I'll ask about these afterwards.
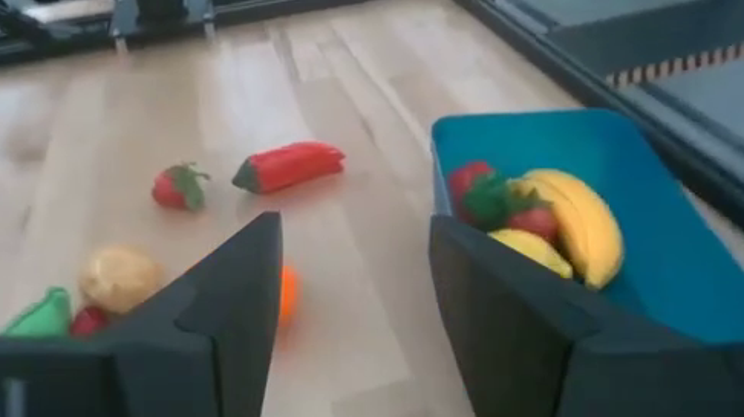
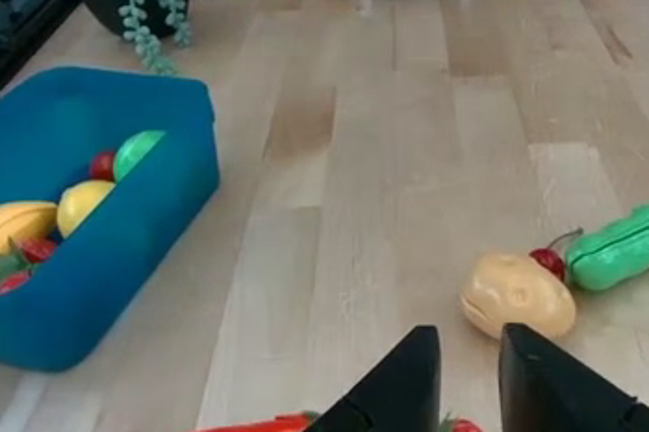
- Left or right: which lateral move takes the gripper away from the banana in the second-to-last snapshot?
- left
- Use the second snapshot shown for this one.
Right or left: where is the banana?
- left
